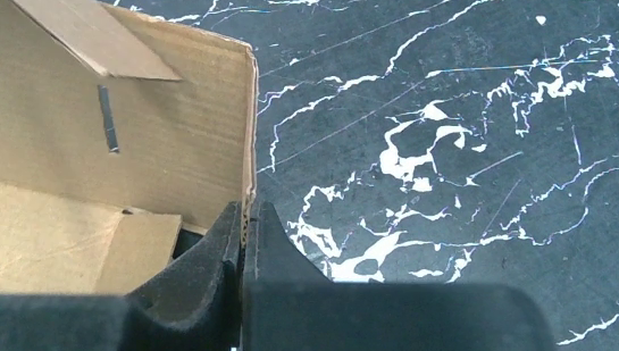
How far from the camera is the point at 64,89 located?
0.488ft

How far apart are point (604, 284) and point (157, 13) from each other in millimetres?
225

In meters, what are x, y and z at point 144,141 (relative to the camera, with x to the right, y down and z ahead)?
(-0.056, -0.012, 0.163)

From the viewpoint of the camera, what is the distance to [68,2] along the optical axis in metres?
0.12

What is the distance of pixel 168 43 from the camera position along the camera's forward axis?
0.13 metres

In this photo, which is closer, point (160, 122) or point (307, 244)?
point (160, 122)

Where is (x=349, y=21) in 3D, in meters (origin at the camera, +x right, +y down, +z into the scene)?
(0.019, -0.074, 0.233)

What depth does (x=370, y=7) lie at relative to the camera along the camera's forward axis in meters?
0.24

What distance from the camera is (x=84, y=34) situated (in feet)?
0.37

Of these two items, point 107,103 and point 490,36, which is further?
point 490,36

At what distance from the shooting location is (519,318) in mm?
34

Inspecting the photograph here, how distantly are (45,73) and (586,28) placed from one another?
0.23m

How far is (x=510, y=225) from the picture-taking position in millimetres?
203

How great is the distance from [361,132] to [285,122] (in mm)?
33

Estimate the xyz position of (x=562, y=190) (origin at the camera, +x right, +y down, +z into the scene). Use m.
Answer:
(0.103, 0.006, 0.209)

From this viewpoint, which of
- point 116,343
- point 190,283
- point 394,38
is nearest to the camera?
point 116,343

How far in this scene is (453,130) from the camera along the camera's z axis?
21.6 centimetres

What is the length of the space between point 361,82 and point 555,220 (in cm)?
9.8

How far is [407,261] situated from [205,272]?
4.84 inches

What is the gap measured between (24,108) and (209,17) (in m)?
0.10

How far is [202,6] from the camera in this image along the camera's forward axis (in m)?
0.23

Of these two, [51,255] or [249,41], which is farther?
[249,41]

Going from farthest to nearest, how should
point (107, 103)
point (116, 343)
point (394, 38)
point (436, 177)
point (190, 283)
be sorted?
point (394, 38) → point (436, 177) → point (107, 103) → point (190, 283) → point (116, 343)
